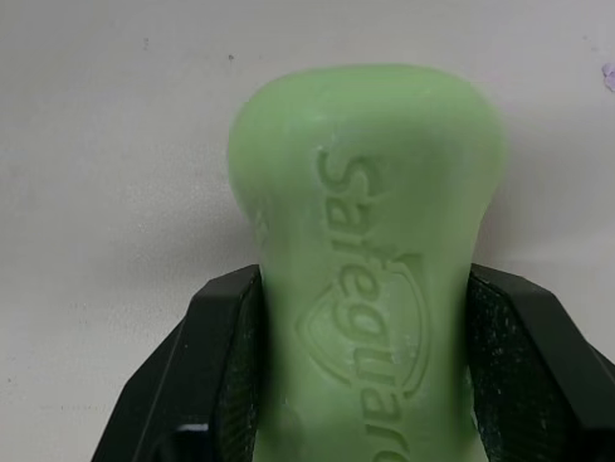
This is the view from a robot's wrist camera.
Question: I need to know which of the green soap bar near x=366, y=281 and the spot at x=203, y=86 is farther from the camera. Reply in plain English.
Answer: I think the spot at x=203, y=86.

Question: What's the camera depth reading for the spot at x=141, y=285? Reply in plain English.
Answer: 0.104 m.

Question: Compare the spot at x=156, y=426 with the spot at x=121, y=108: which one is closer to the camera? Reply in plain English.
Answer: That's the spot at x=156, y=426.

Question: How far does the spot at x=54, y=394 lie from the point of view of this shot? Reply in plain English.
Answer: Depth: 0.103 m.

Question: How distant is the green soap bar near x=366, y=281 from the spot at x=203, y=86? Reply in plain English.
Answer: The distance is about 0.059 m.

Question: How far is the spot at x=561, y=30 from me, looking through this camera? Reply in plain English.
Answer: Somewhere near 0.109 m.

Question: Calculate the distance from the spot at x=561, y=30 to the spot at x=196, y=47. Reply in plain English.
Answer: Somewhere around 0.081 m.

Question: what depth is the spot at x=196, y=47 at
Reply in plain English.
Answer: About 0.107 m from the camera.

